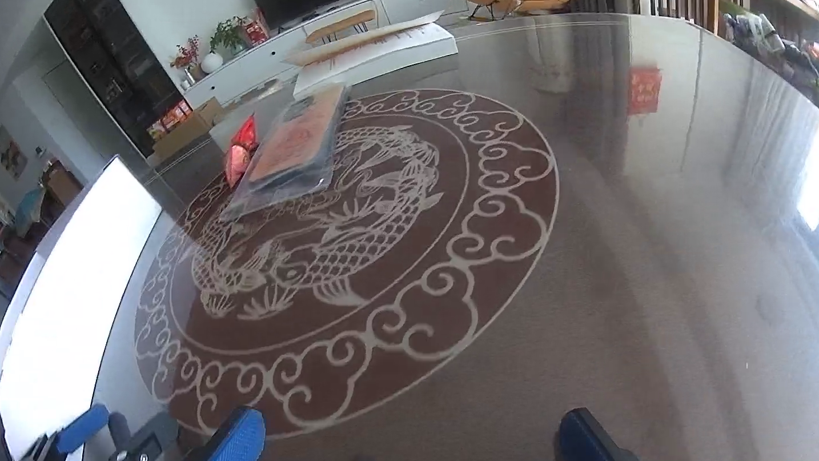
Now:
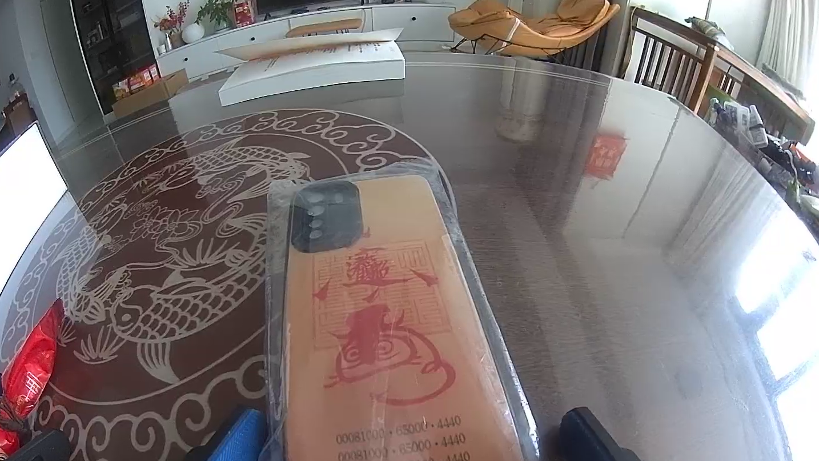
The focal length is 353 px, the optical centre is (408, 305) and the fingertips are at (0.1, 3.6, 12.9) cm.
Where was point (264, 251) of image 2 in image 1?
[408, 196]
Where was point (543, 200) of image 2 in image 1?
[597, 148]
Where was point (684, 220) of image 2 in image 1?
[734, 143]
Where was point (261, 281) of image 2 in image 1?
[416, 216]
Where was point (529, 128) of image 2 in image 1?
[565, 79]
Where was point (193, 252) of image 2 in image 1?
[341, 211]
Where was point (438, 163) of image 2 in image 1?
[521, 114]
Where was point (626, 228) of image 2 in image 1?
[682, 161]
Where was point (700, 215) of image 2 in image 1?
[748, 136]
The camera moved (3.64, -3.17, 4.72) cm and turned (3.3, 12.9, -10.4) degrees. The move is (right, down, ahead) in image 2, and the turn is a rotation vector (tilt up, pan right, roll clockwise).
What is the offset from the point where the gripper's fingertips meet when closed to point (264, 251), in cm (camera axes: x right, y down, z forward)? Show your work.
Same point in image 1: (408, 196)
Lens distortion: too large to triangulate
Depth by eye ≈ 16.7 cm
Right of the camera ≈ -7.3 cm
Down from the camera ≈ -2.8 cm
Offset = (right, down, depth) - fingertips = (-7.3, -2.8, 16.7) - (0.1, 3.6, 12.9) = (-7.4, -6.4, 3.8) cm
Would closing now pinch that exact spot? no
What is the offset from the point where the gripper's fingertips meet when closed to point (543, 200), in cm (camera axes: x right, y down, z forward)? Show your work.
Same point in image 1: (597, 148)
Lens distortion: too large to triangulate
Depth by eye ≈ 19.2 cm
Right of the camera ≈ 8.0 cm
Down from the camera ≈ -6.3 cm
Offset = (right, down, depth) - fingertips = (8.0, -6.3, 19.2) - (0.1, 3.6, 12.9) = (7.9, -9.9, 6.3) cm
Would closing now pinch that exact spot? no
